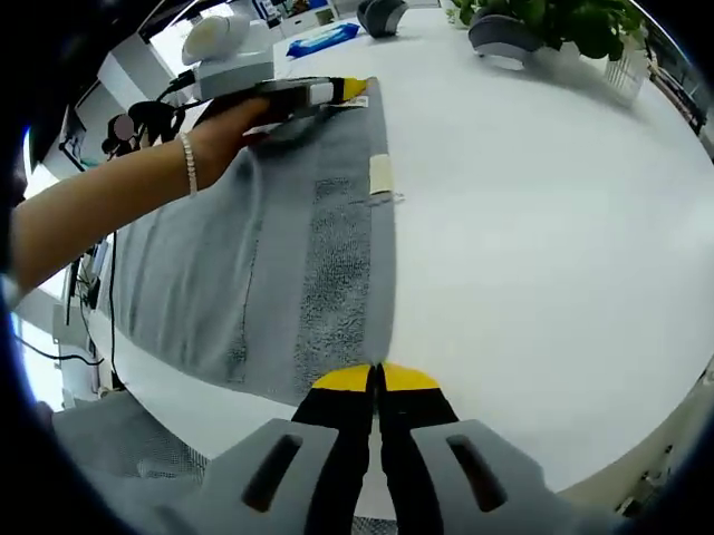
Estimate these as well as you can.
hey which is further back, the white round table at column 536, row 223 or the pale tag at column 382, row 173 pale tag
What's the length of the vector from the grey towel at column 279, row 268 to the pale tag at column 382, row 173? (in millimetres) 103
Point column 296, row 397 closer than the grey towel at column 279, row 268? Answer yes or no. yes
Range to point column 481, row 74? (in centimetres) 20.6
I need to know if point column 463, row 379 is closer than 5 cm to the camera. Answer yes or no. no
